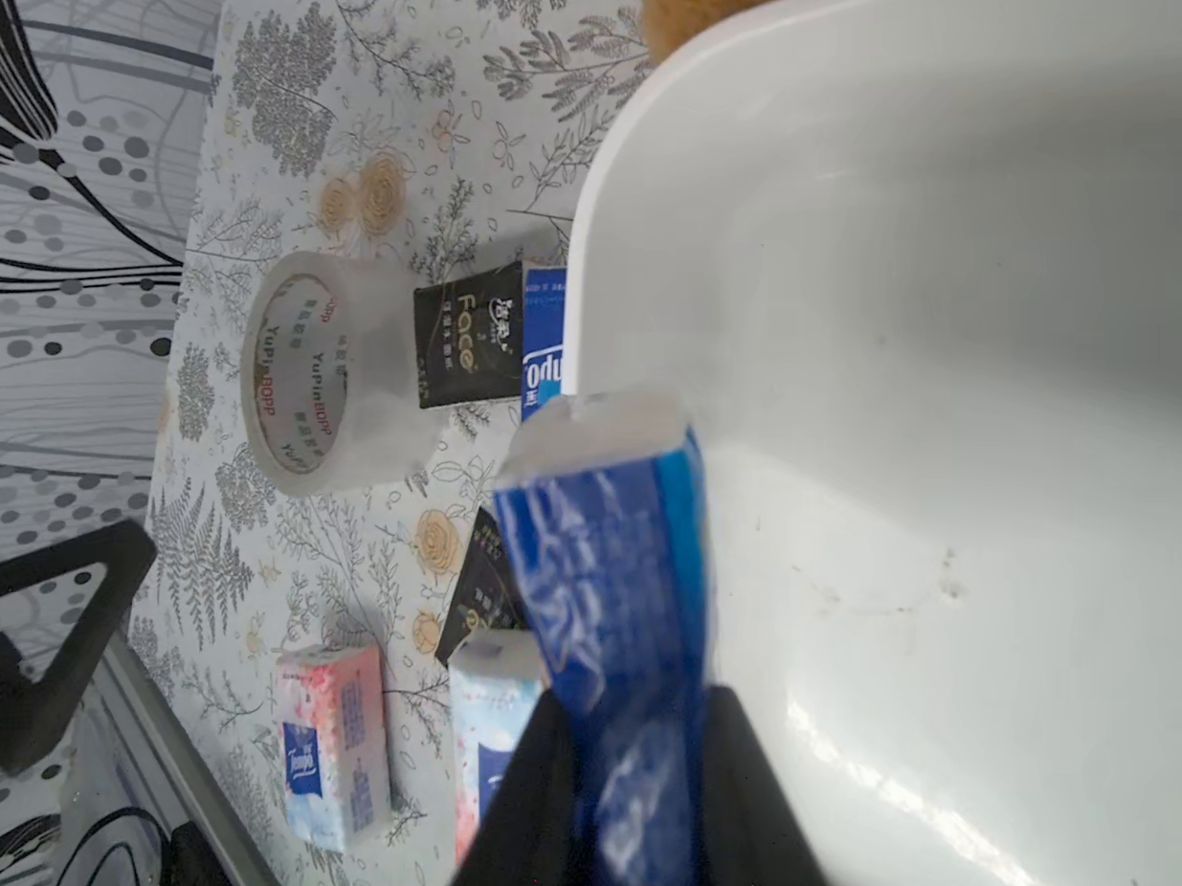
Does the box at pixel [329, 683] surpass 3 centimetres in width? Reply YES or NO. YES
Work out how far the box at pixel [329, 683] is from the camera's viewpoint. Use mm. 287 millimetres
